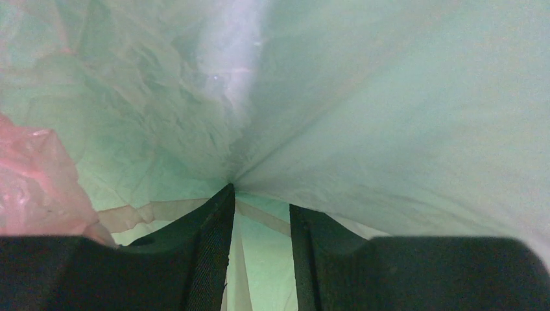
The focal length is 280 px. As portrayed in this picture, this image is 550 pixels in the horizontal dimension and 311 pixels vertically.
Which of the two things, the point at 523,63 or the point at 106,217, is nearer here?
the point at 523,63

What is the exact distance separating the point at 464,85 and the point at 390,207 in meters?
0.061

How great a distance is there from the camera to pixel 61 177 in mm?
141

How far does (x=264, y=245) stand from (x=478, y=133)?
0.119m

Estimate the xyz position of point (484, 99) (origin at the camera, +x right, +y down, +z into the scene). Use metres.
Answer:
(0.090, -0.023, 0.117)

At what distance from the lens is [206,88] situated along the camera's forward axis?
0.113 metres

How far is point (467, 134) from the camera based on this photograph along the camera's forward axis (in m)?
0.125

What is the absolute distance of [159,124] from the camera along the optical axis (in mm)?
123

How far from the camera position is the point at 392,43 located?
10.2 centimetres

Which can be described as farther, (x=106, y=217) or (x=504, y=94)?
(x=106, y=217)

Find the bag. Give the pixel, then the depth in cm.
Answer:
[357, 97], 11.3 cm

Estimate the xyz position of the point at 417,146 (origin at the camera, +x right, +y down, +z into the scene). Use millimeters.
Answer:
(64, -3, 123)

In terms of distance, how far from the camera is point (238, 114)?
119 mm

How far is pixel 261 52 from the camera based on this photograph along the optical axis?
4.14 inches

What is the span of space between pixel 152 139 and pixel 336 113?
3.28 inches

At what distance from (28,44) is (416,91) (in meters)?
0.160

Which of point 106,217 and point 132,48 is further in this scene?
point 106,217

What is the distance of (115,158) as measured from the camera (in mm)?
135
